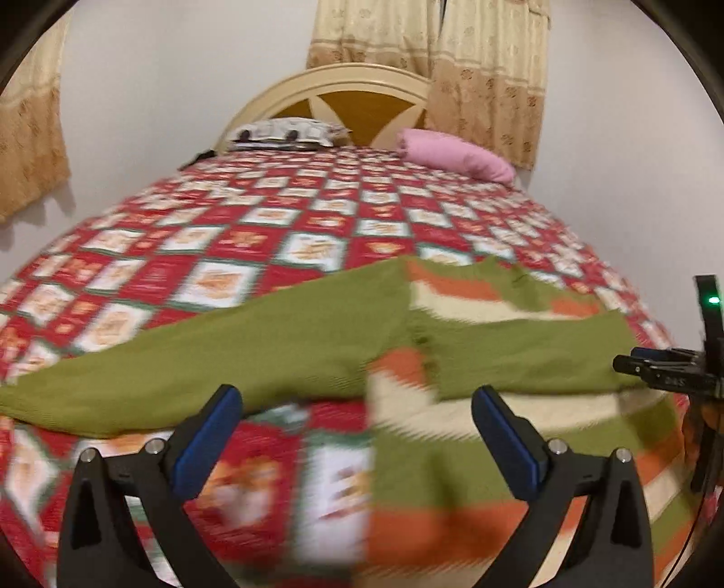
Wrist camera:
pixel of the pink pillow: <453, 154>
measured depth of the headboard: 49.6 in
